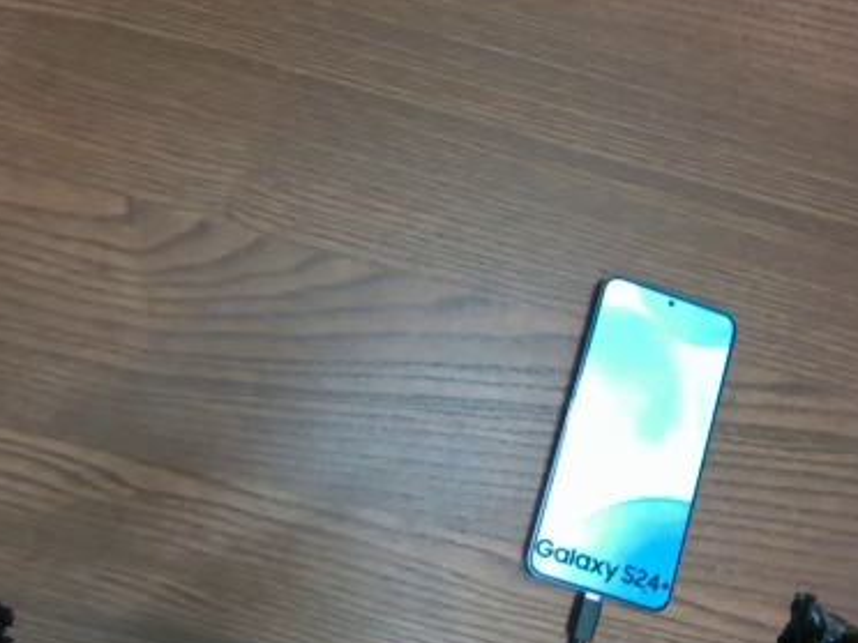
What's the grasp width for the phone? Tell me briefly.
About 7.3 centimetres across.
